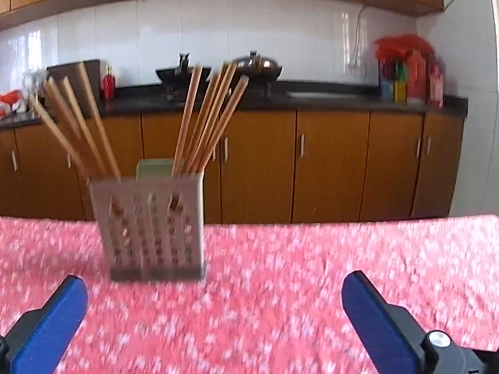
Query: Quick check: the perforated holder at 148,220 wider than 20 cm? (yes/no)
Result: no
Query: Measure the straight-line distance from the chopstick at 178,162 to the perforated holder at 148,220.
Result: 8.1 cm
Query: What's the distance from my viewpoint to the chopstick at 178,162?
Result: 32.7 cm
